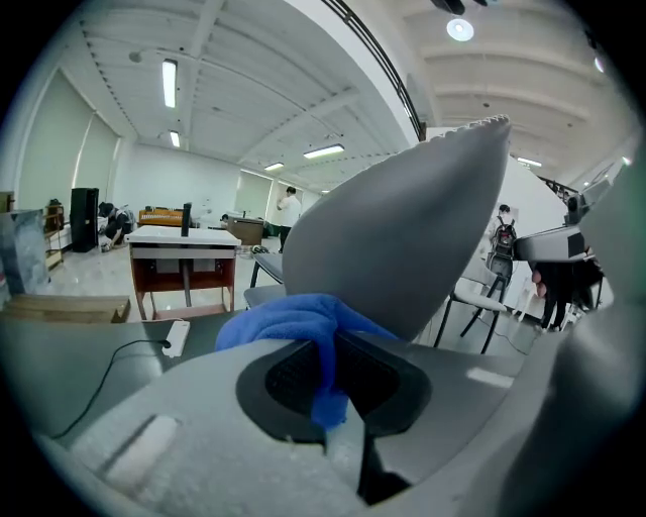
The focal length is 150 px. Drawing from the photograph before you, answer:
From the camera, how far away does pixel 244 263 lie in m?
2.638

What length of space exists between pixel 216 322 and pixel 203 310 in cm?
43.4

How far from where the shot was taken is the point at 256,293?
0.459m

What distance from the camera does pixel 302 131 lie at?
107.97 inches

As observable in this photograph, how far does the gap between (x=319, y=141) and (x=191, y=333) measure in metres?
3.996

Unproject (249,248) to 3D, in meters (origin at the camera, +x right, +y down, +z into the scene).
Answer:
(-1.756, -0.174, 3.353)

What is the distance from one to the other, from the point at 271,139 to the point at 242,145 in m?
1.398

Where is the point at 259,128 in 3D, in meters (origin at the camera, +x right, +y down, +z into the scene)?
(-1.476, -2.887, 2.711)

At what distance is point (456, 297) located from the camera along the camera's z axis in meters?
0.821

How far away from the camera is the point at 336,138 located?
2.858 m

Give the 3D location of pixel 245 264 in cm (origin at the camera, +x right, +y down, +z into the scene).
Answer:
(-145.8, 14.1, 262.4)

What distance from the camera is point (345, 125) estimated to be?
2.332m

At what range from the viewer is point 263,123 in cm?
251.2

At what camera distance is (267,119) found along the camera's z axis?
93.31 inches

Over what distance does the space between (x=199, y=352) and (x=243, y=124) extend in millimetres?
4115

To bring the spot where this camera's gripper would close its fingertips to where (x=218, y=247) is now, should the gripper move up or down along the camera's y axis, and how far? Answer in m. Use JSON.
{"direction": "up", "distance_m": 0.102}

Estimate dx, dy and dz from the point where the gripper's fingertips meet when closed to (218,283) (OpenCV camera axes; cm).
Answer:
(-77.6, 14.1, 85.6)

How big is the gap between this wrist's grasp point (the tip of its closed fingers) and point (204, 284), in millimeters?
1178

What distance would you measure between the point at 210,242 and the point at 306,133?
333.9 centimetres

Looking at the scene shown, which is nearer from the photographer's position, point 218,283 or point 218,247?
point 218,247

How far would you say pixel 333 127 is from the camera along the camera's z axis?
2.472 metres

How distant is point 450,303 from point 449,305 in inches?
0.67

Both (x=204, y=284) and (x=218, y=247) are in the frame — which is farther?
(x=204, y=284)
